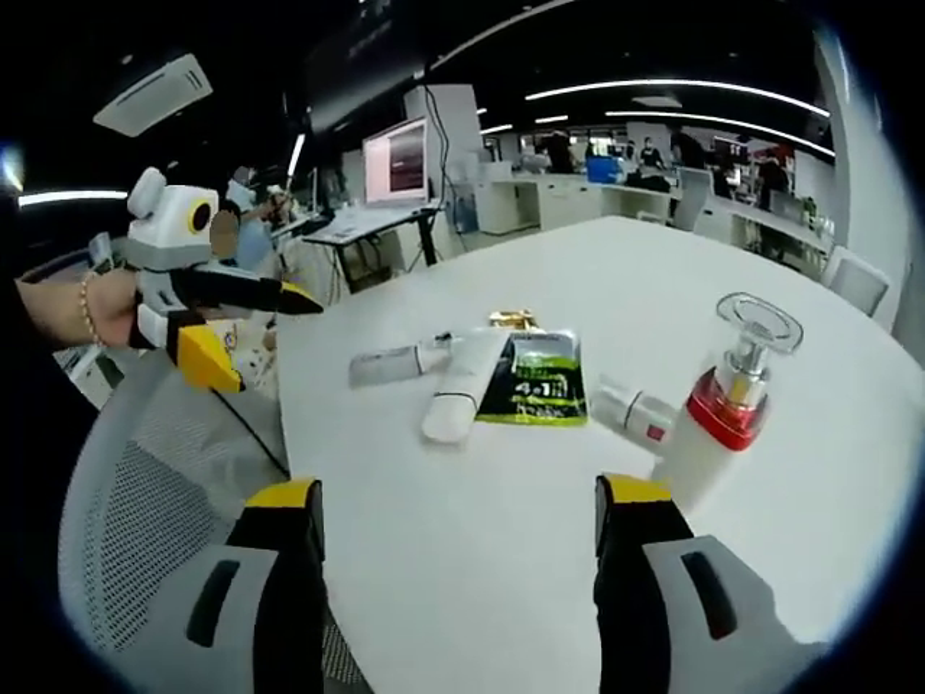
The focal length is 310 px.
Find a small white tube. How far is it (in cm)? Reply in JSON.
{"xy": [457, 398], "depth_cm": 27.2}
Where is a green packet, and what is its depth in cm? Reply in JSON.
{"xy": [538, 383], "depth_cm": 30.7}
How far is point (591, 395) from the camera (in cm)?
28.0
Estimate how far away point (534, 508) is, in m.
0.198
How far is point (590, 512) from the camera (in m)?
0.184
